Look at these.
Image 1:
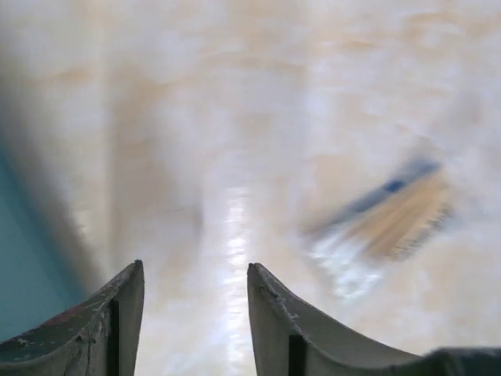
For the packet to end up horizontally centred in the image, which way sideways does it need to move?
left

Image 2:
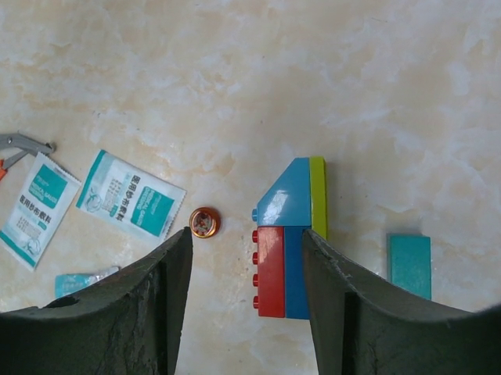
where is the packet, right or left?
left

